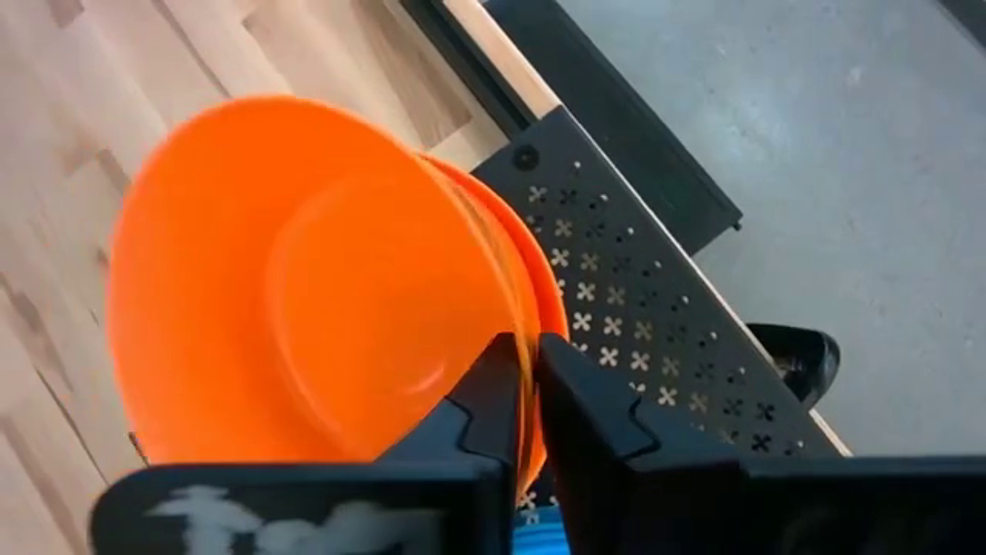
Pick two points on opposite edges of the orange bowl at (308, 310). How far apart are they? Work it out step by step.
Physical span: about 11.7 cm
Edges: (111, 280), (552, 276)
Span in the image = sqrt((552 - 111)^2 + (280 - 276)^2) = 441 px
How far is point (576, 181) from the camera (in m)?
0.19
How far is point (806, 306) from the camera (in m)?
1.09
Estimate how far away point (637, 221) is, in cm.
18.5
